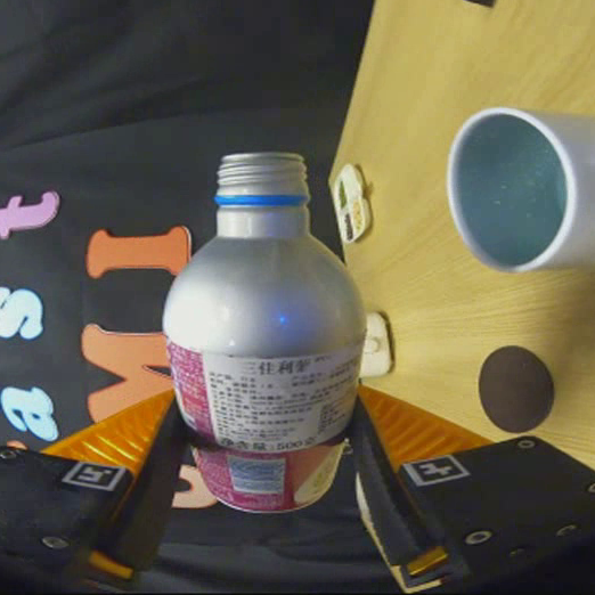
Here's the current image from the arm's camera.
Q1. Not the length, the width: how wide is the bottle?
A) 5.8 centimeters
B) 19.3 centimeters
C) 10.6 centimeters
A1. A) 5.8 centimeters

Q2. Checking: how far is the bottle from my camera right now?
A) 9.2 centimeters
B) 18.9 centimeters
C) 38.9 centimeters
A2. A) 9.2 centimeters

